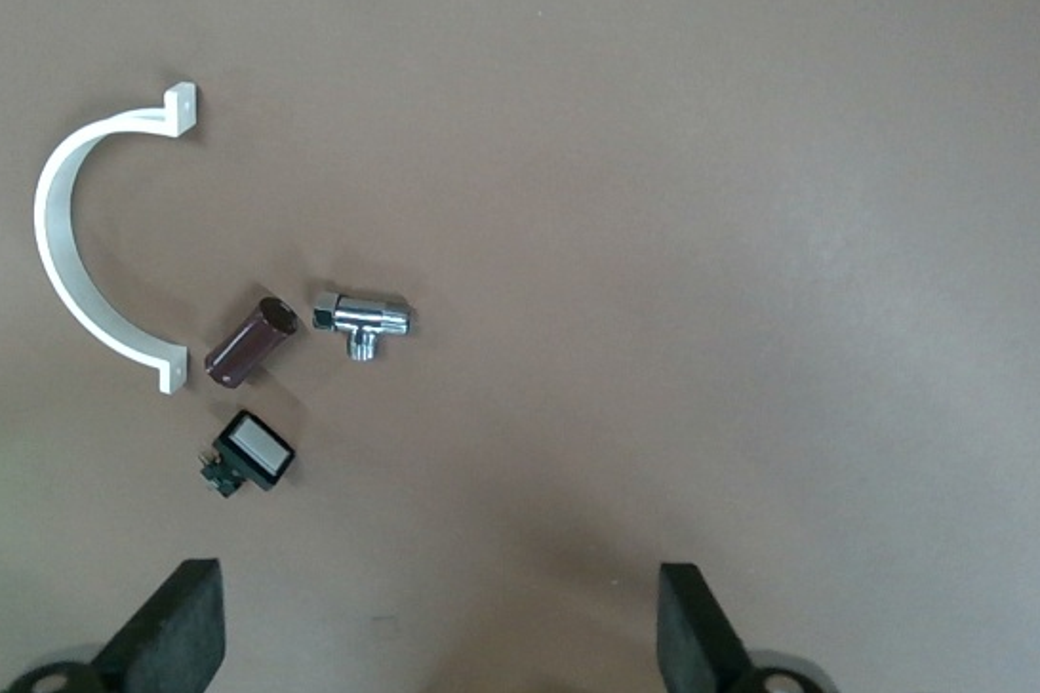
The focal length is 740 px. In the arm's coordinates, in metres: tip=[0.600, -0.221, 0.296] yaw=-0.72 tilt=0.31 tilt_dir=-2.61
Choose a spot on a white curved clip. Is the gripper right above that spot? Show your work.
White curved clip: at (172, 120)
Spot straight below the gripper: (516, 237)
Offset right in the image ≈ -0.192 m
Offset up in the image ≈ 0.074 m
Image right, in the arm's axes = (cos(yaw), sin(yaw)) = (cos(-0.72), sin(-0.72)) = (0.752, -0.659)
Image up, in the arm's axes = (-sin(yaw), cos(yaw)) = (0.659, 0.752)
Move = offset right × image right + offset up × image up = -0.192 × (0.752, -0.659) + 0.074 × (0.659, 0.752) = (-0.096, 0.182) m
Target = tip + move = (0.600, -0.221) + (-0.096, 0.182) = (0.504, -0.039) m
Distance to move = √((-0.096)² + 0.182²) = 0.206 m
Lined up (within 0.02 m)? 0.206 ≥ 0.02, so no
